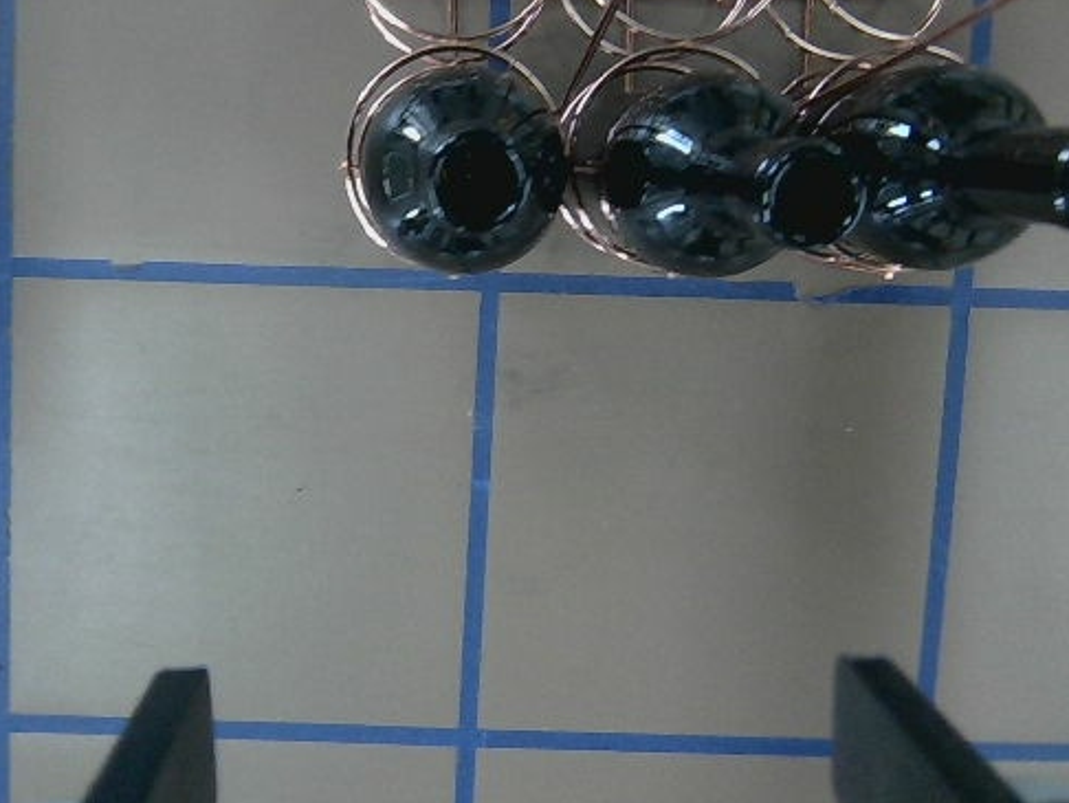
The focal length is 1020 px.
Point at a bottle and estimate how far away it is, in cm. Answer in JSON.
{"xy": [960, 161], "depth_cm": 31.5}
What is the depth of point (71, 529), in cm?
51.9
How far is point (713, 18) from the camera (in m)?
0.497
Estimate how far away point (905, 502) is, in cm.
51.9
